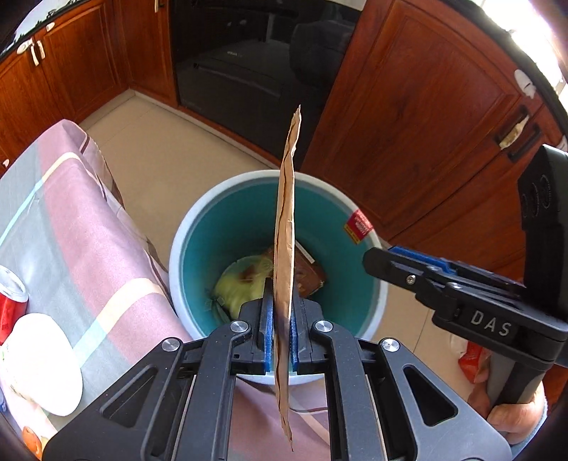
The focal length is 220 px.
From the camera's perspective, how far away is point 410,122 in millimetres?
342

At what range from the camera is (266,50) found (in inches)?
15.12

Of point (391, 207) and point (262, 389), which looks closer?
point (262, 389)

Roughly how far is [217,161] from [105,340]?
2.514 ft

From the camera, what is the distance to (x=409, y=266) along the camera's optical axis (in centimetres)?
11.1

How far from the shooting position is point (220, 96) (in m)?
0.598

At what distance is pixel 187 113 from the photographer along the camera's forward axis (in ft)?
2.466

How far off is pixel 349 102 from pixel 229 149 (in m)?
0.551

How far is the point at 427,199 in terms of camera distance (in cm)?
44.5

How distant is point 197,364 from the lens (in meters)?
0.064

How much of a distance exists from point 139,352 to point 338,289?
274mm

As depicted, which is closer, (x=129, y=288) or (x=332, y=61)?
(x=129, y=288)

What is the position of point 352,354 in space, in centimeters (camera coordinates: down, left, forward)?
(4.2, -2.5, 6.2)

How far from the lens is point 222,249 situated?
32.2 centimetres

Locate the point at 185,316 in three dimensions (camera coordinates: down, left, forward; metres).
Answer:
(0.074, 0.079, 0.165)

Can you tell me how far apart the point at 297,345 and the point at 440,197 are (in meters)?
0.528

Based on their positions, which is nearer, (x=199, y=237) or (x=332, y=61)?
(x=199, y=237)
